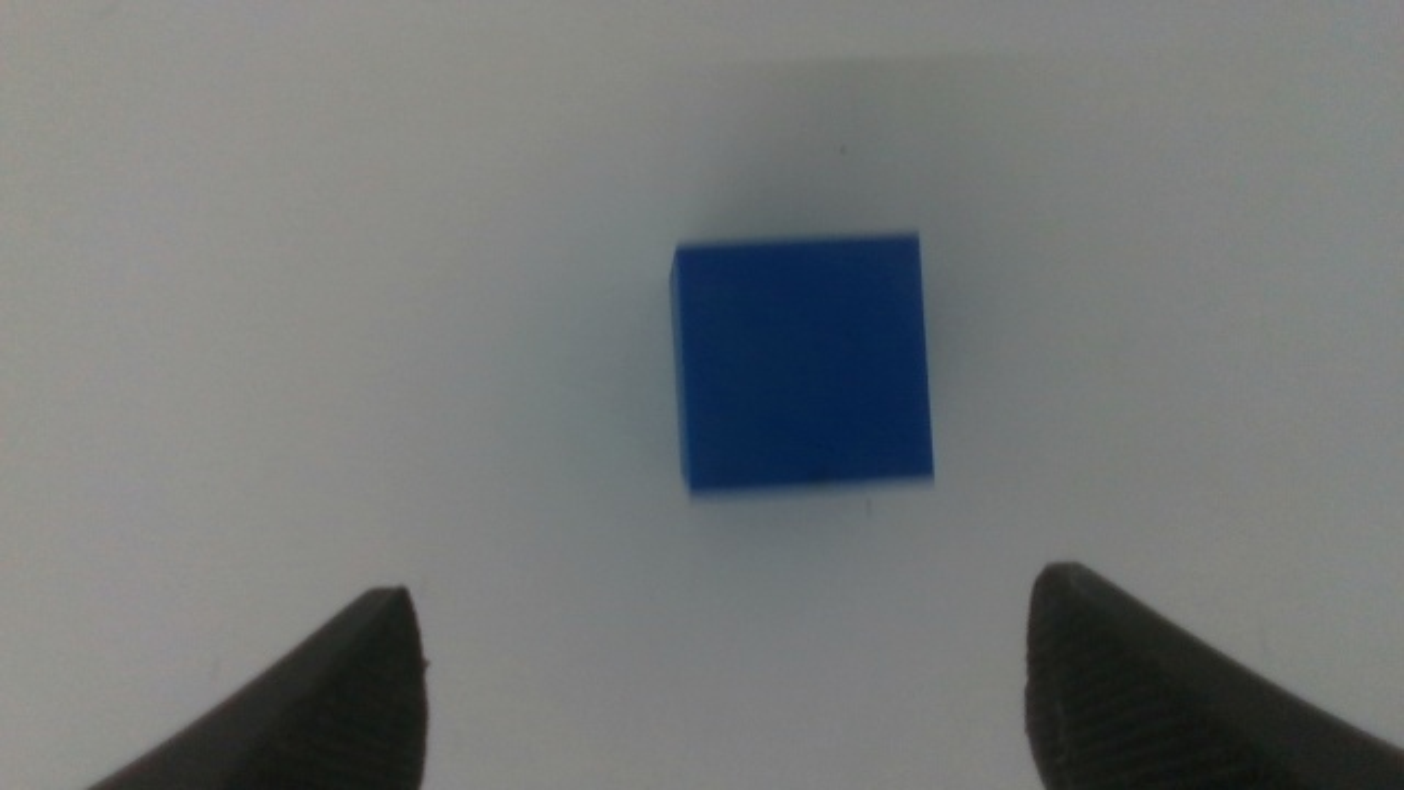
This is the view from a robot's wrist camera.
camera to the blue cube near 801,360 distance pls Around 0.20 m.
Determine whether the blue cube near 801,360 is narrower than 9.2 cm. Yes
